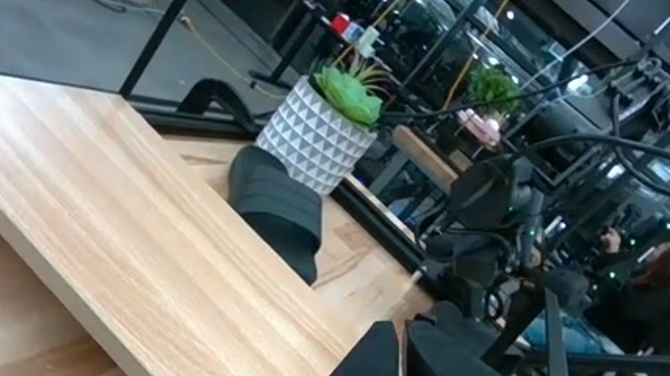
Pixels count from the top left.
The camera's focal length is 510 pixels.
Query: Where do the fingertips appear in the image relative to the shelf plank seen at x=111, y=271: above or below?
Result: Below
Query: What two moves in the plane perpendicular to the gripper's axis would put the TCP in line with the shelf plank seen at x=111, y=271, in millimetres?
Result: Left by 145 mm; down by 52 mm
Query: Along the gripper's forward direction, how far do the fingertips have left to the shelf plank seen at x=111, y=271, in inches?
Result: 6.6 in
